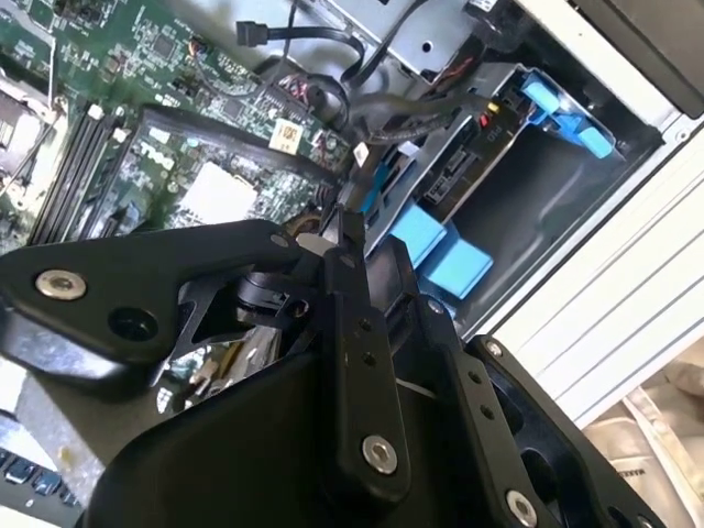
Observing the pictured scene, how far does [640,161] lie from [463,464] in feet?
0.567

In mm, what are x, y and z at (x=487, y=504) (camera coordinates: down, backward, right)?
(35, -63, 20)

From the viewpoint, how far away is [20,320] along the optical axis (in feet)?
0.199

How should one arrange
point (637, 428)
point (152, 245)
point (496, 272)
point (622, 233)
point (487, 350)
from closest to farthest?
point (152, 245) → point (487, 350) → point (496, 272) → point (622, 233) → point (637, 428)

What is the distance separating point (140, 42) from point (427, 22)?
0.654ft

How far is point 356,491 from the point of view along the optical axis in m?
0.058

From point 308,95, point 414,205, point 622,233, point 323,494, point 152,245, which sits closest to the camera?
point 323,494

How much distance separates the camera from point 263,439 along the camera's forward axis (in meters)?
0.066

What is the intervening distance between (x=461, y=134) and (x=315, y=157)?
152mm

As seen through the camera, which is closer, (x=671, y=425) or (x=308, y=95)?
(x=308, y=95)

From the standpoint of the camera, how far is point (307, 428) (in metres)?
0.071

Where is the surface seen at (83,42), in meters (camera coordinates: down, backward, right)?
(-0.150, -0.294, -0.182)

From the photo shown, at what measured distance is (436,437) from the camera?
3.18 inches

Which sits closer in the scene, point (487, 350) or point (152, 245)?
point (152, 245)

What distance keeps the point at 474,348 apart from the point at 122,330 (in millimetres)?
82

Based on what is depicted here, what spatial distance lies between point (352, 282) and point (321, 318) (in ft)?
0.052

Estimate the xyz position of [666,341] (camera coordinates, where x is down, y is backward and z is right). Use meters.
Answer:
(0.077, -0.421, 0.309)

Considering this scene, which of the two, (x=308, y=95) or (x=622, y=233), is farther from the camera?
(x=622, y=233)

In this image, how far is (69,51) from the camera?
29.6cm

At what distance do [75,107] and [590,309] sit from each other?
0.457 metres

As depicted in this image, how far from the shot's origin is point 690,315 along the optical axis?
40.8 cm

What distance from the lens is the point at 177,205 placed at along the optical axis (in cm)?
34.1

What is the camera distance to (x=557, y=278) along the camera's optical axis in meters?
0.389
